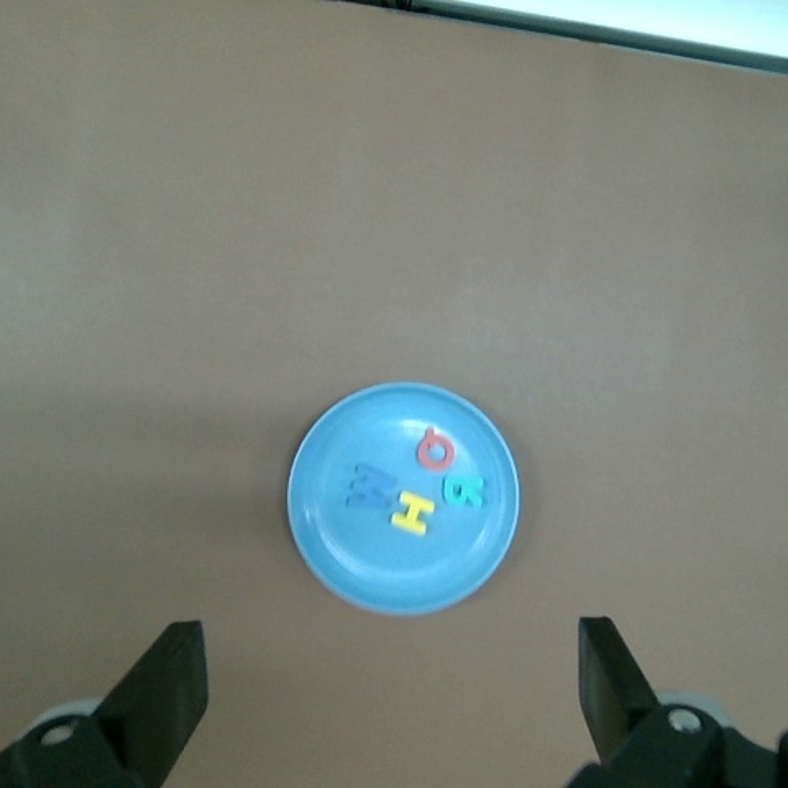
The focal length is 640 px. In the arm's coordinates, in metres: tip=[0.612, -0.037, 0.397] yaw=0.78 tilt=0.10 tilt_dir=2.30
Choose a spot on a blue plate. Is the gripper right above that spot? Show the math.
Blue plate: pixel (404, 480)
Going straight down, the gripper lands at: (416, 459)
Gap right in the image ≈ -0.011 m
Gap up in the image ≈ -0.018 m
Image right, in the arm's axes = (cos(yaw), sin(yaw)) = (cos(0.78), sin(0.78)) = (0.711, 0.703)
Image up, in the arm's axes = (-sin(yaw), cos(yaw)) = (-0.703, 0.711)
Move = gap right × image right + gap up × image up = -0.011 × (0.711, 0.703) + (-0.018) × (-0.703, 0.711) = (0.005, -0.021) m
Target = tip + move = (0.612, -0.037) + (0.005, -0.021) = (0.617, -0.058) m
Distance to move = √(0.005² + (-0.021)²) = 0.022 m
Lined up (within 0.02 m)? 0.022 ≥ 0.02, so no
